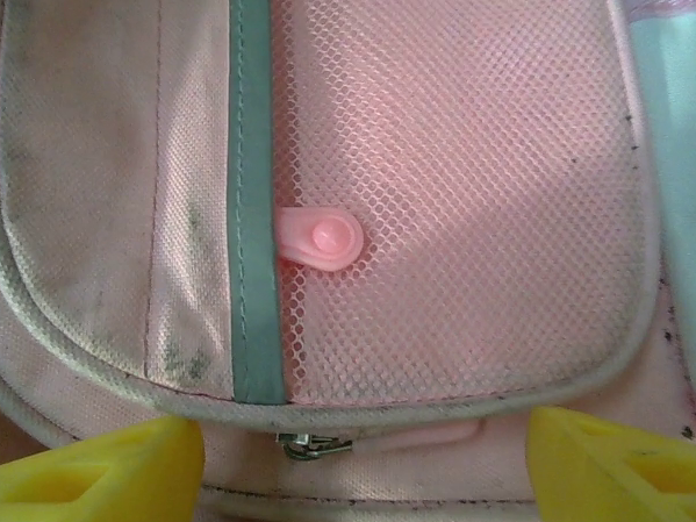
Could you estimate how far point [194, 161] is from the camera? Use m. Depth: 0.103 m.
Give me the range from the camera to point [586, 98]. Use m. Roughly 0.113 m.
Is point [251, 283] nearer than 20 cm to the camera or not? yes
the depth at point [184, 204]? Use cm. Depth: 10.1 cm.
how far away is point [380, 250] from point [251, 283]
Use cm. Roughly 3.0 cm in a straight line.
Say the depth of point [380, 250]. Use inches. Close to 4.2 in.
